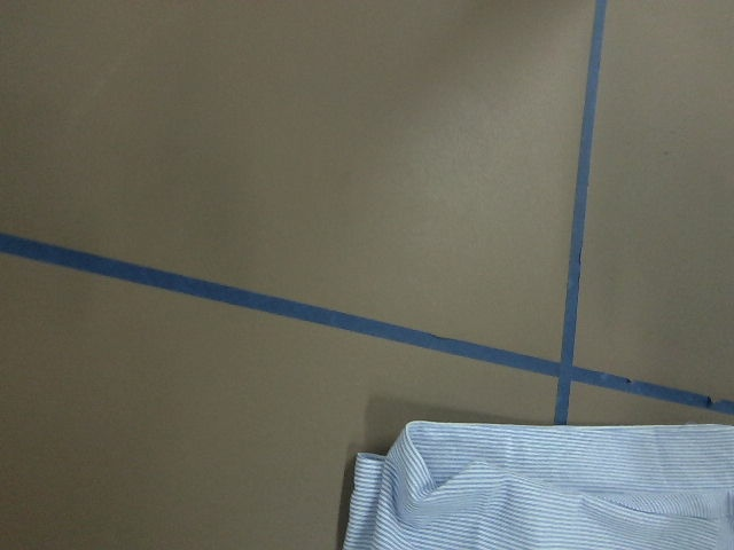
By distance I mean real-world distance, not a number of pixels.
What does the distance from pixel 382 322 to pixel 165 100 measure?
191mm

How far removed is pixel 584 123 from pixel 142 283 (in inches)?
13.20

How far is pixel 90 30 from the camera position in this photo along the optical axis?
0.321 metres

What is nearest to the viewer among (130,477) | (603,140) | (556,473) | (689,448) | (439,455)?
(130,477)

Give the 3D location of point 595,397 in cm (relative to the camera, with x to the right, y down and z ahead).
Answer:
(15.9, 8.3, 37.2)

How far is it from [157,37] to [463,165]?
21.5 centimetres

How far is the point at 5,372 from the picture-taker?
0.280 metres

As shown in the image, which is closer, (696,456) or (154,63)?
(154,63)

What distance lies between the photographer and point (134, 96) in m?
0.321

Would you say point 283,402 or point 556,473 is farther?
point 556,473

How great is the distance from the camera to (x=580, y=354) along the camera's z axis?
37.4 centimetres

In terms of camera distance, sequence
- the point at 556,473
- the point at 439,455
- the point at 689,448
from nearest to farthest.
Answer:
the point at 439,455 → the point at 556,473 → the point at 689,448

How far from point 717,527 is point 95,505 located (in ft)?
1.328

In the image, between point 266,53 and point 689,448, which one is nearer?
point 266,53

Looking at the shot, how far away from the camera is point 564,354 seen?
1.213 feet

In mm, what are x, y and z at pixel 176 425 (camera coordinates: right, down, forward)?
(-107, 83, 298)

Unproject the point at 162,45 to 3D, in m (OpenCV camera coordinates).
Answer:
(-0.127, -0.145, 0.331)

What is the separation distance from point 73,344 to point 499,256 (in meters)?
0.268

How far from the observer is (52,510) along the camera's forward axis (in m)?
0.276

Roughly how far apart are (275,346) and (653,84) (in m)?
0.369

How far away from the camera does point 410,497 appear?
0.305m

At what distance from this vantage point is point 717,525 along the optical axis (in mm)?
373

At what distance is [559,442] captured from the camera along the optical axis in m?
0.348
